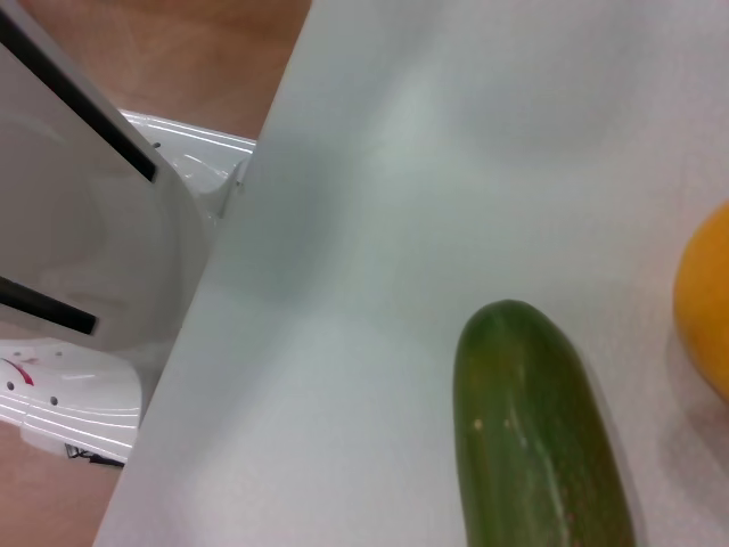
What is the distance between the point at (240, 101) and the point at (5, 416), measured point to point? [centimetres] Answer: approx. 62.7 centimetres
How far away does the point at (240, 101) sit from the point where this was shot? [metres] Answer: approx. 1.198 metres
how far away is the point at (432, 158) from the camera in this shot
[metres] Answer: approx. 0.263 metres
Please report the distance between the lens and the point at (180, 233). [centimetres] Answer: approx. 80.0 centimetres
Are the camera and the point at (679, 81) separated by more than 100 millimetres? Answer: yep
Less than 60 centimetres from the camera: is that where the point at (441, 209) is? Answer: yep
